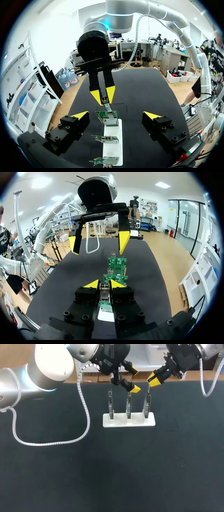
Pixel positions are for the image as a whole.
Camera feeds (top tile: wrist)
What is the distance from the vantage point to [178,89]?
131.0 centimetres

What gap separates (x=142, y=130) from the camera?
10.58 inches

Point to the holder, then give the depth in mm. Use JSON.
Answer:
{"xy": [114, 147], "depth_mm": 224}

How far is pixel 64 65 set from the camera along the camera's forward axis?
81.00 inches

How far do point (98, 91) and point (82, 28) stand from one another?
3.37 meters

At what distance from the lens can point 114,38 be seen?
7.561ft

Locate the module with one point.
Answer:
[105,101]

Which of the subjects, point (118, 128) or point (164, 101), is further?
point (164, 101)

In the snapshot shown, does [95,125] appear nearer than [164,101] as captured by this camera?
Yes

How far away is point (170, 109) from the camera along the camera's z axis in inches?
12.43

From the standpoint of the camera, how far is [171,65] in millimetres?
1448

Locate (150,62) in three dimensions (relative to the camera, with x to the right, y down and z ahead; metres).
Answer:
(1.328, -0.882, 2.452)

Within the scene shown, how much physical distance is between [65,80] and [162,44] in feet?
9.15

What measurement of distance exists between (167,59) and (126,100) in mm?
1833

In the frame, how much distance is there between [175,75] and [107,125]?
6.361 feet

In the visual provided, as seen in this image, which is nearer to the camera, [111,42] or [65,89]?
[65,89]

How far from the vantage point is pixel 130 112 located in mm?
350

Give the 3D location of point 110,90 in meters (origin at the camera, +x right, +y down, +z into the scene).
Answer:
(-0.012, 0.013, 0.184)

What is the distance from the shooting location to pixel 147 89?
45.0 cm
